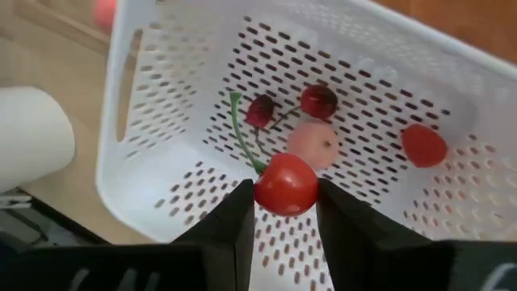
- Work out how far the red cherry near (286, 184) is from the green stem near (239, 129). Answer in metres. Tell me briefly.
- It's about 0.115 m.
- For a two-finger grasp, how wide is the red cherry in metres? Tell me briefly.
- It's about 0.023 m across.
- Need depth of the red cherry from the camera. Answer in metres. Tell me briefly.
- 0.095 m from the camera.
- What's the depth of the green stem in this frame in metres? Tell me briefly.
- Roughly 0.204 m.
